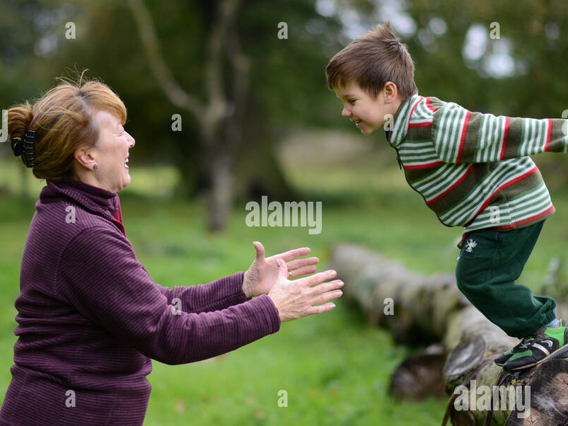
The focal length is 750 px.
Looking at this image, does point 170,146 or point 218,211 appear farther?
point 170,146

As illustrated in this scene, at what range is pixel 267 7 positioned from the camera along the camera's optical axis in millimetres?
21323

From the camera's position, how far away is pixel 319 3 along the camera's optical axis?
21995mm

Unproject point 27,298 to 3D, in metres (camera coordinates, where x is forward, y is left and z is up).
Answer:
(2.52, 0.86, -0.29)

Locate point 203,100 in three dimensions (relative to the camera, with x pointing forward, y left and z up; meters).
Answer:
(22.59, 2.39, 3.34)

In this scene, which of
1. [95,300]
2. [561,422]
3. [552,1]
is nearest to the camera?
[95,300]

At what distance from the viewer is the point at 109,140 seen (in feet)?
8.69

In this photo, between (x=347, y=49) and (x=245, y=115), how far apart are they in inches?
814

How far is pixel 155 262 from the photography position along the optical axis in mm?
11453

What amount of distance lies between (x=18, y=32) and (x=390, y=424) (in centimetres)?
3412

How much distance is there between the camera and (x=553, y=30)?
16455 millimetres

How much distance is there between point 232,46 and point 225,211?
4.11 meters

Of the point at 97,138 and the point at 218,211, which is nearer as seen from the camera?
the point at 97,138

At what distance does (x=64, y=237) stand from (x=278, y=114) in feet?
70.4

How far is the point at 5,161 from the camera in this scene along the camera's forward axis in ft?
89.8

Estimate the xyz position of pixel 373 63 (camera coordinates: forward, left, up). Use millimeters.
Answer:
(3014, -355, 590)

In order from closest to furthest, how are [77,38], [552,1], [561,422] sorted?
[561,422] → [552,1] → [77,38]

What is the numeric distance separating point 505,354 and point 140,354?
64.8 inches

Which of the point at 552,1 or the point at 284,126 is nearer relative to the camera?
the point at 552,1

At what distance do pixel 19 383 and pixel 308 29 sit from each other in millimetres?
20145

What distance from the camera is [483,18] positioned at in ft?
50.9

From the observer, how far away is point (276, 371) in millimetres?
6911

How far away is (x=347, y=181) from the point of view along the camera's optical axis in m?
32.7
